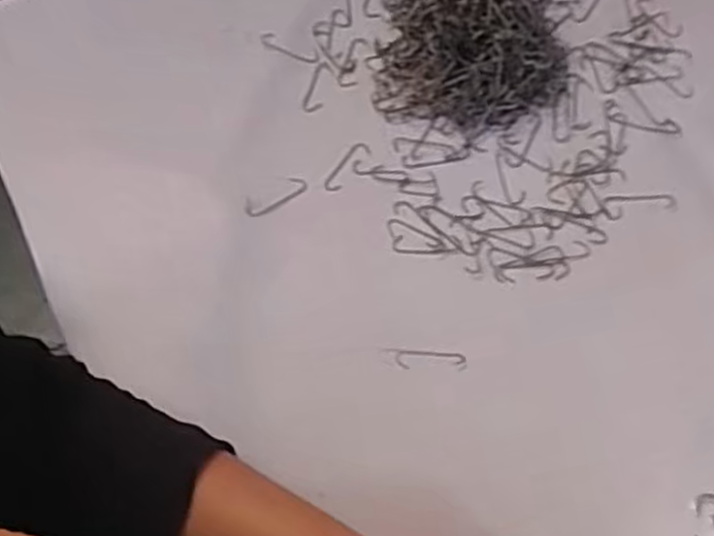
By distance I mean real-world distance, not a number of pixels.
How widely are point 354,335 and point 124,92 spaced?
0.230 metres

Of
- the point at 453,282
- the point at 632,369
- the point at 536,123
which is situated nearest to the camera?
the point at 632,369

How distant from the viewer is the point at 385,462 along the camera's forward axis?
42.5 centimetres

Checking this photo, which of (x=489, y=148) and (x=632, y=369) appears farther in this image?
(x=489, y=148)

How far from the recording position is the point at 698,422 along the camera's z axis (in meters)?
0.403

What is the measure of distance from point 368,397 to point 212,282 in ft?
0.376

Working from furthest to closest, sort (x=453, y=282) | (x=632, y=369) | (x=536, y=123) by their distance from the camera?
(x=536, y=123)
(x=453, y=282)
(x=632, y=369)

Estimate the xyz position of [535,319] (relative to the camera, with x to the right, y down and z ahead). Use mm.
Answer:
(103, 30, 436)

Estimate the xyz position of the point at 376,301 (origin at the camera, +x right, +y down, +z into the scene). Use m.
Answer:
(0.013, 0.021, 0.458)

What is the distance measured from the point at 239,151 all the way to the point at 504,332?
8.06 inches

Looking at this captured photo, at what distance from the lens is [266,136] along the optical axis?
1.682 ft

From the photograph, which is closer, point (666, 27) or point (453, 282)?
point (453, 282)

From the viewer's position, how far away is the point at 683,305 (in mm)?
430

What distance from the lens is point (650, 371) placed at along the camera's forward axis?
1.362ft

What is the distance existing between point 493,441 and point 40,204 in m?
0.299

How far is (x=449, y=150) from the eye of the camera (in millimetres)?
500

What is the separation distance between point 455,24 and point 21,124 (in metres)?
0.278

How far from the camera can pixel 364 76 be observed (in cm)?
53.3

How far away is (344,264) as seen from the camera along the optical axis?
470mm

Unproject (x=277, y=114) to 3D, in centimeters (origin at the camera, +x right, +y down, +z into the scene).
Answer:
(-5.0, -9.8, 52.4)

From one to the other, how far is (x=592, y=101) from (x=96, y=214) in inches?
12.56

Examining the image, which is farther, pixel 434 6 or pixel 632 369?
pixel 434 6

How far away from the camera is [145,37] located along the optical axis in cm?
56.1
